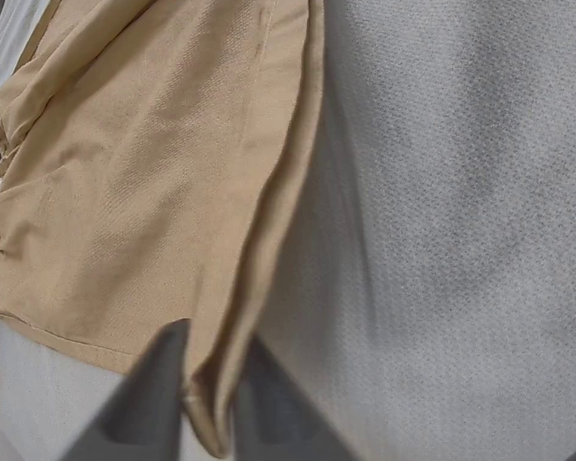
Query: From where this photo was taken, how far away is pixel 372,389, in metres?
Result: 0.11
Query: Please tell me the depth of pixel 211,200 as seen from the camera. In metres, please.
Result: 0.15
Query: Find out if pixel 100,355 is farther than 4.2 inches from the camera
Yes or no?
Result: yes
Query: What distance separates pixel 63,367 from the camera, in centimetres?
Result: 21
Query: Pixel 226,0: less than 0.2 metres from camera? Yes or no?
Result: yes
